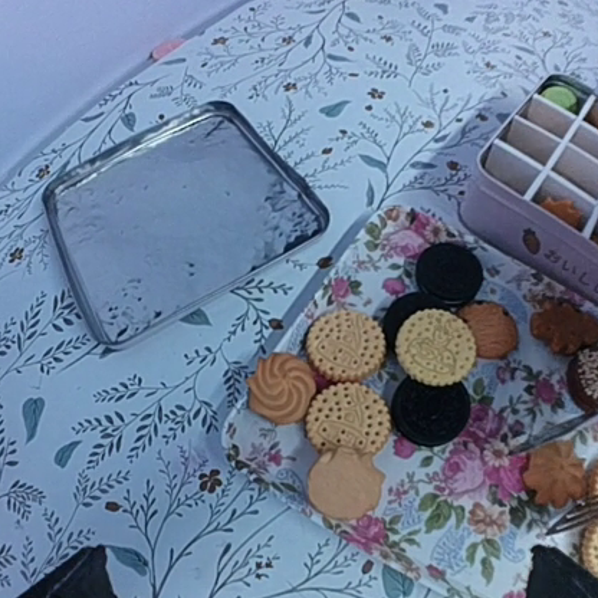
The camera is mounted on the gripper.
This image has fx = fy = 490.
If this image were displayed mirrored, would the cookies seen at <436, 347> show up on the left or right half?
left
Where should a highlight box go to cover the floral tray seen at <465, 534>, left or right?
right
